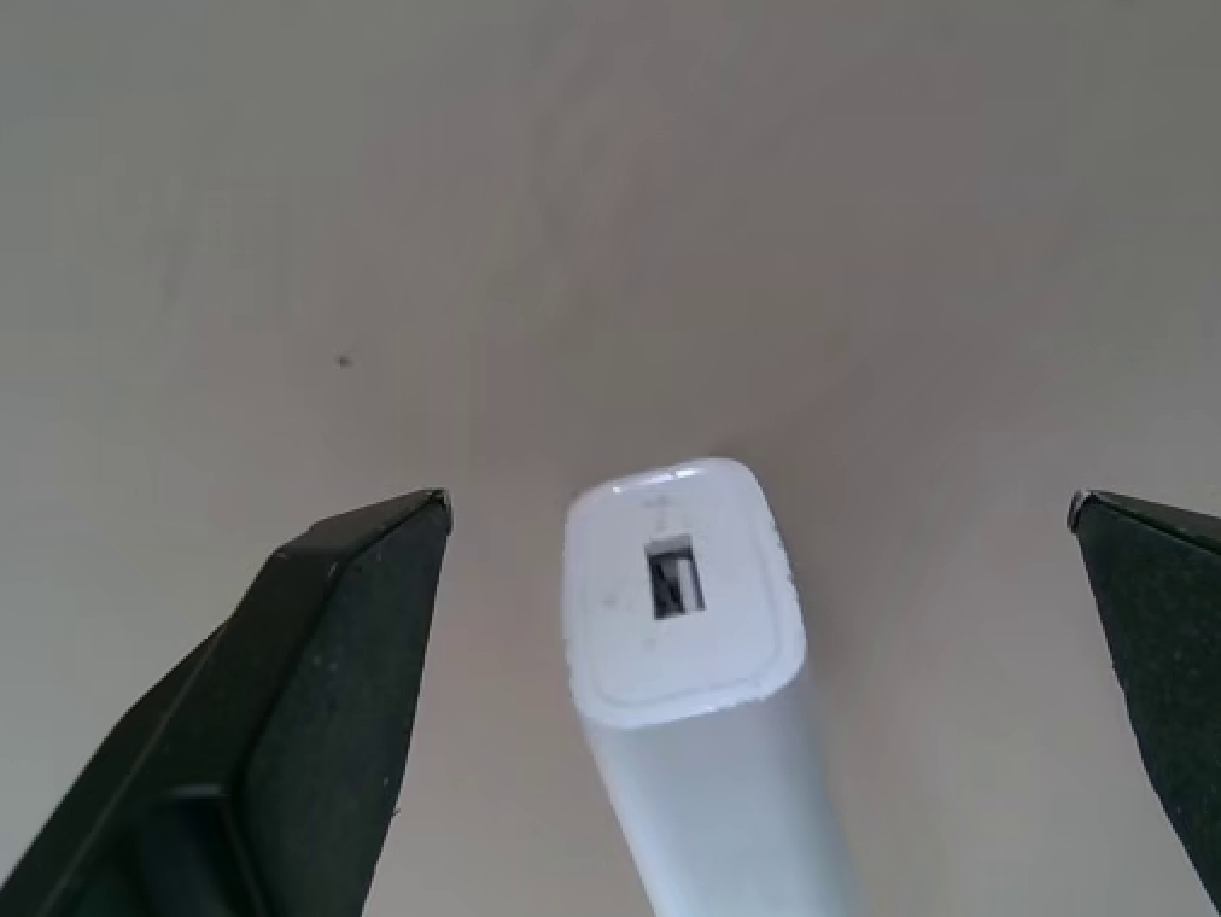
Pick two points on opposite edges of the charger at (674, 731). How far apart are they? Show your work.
Physical span ≈ 2.2 cm
Edge pixels: (591, 748), (809, 705)
Span in the image = √((809 − 591)² + (748 − 705)²) = 222 px
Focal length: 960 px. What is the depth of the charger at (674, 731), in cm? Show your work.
Distance from the camera = focal length × physical span / span in the image = 960 × 2.2 / 222 = 9.5 cm
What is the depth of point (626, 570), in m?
0.104
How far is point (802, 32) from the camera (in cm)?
9.5
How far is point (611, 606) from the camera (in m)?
0.101
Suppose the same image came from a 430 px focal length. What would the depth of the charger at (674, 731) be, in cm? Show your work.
Distance from the camera = focal length × physical span / span in the image = 430 × 2.2 / 222 = 4.3 cm
